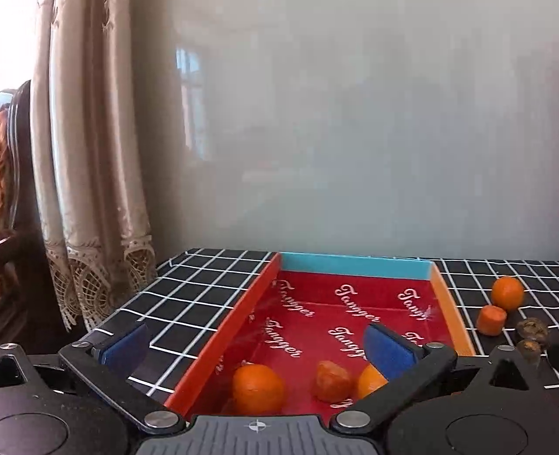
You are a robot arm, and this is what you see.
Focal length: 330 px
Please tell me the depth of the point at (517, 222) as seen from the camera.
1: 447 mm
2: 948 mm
1: 447 mm
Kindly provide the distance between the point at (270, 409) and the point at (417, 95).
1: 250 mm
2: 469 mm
2: 469 mm
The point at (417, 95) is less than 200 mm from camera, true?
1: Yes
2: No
2: No
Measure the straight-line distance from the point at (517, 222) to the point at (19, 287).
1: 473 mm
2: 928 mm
2: 928 mm
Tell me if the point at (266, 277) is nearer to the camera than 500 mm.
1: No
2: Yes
2: Yes
